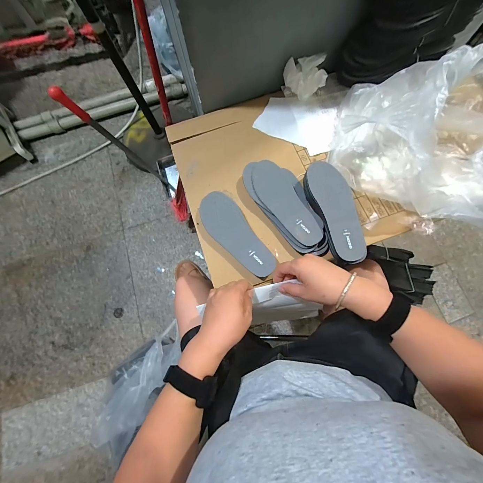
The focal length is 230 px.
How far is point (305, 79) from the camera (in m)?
0.504
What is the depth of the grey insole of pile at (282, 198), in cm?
45.4
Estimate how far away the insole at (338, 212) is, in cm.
42.6
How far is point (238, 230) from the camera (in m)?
0.450
